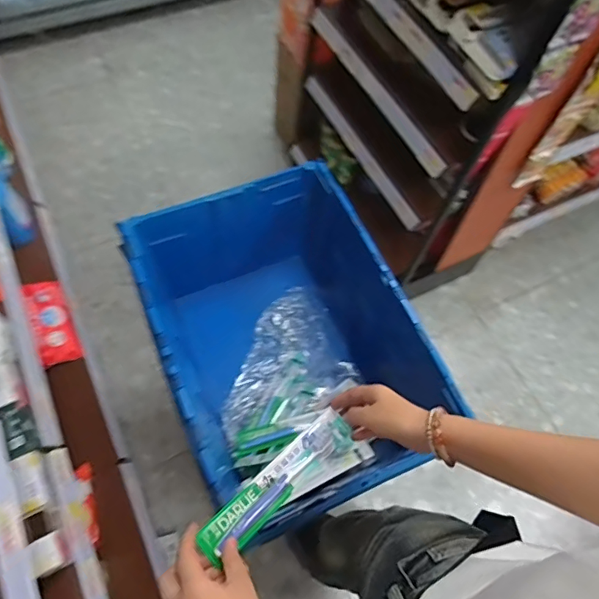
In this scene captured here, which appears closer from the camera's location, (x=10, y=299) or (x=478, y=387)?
(x=10, y=299)

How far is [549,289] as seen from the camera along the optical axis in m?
1.741

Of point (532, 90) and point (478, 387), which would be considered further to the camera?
point (478, 387)

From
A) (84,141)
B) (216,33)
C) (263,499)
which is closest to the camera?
(263,499)

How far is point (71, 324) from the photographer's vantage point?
139.5cm

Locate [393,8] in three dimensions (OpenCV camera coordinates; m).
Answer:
(0.198, -0.612, 1.024)

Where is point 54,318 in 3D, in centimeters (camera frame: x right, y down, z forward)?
(-67.8, 5.3, 134.7)

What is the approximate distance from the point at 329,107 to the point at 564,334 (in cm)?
106.3

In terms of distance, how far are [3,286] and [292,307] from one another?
64.1 cm

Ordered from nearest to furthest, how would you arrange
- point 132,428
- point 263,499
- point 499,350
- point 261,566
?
point 263,499
point 261,566
point 132,428
point 499,350

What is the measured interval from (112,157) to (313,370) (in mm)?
1282

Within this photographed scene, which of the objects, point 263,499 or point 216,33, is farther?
point 216,33

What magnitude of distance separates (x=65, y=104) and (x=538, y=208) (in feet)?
5.611

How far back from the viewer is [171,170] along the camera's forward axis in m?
1.807

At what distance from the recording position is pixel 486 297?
1681mm

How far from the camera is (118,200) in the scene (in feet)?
6.104

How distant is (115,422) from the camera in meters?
1.347

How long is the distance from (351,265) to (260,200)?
0.723 feet

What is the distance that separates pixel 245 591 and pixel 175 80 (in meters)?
2.023

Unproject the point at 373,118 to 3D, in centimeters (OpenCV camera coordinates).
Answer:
(19.8, -48.7, 130.8)

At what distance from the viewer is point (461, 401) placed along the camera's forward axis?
0.772 meters

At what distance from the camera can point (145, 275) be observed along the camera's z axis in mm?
854

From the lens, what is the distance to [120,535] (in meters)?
1.175
